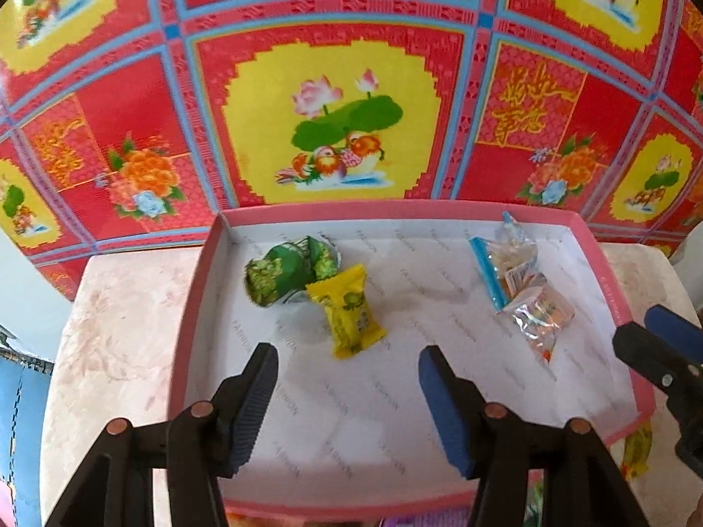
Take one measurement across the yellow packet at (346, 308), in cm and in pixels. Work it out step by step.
True size ≈ 4.5 cm
Edge pixels: (333, 275), (364, 349)
Apparent size = sqrt((364 - 333)^2 + (349 - 275)^2) = 80 px
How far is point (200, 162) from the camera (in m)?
0.158
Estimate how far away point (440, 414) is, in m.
0.087
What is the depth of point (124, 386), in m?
0.146
